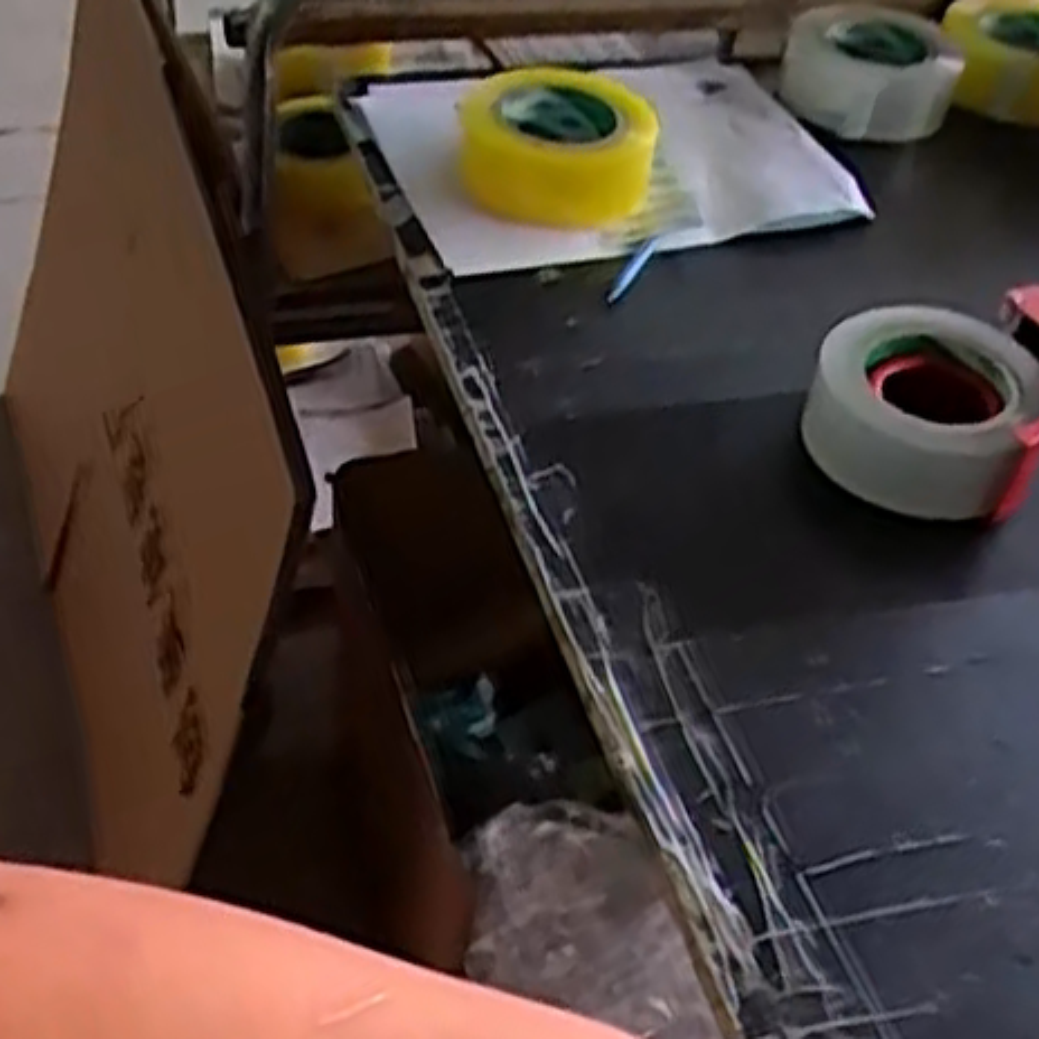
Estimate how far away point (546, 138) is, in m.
0.885
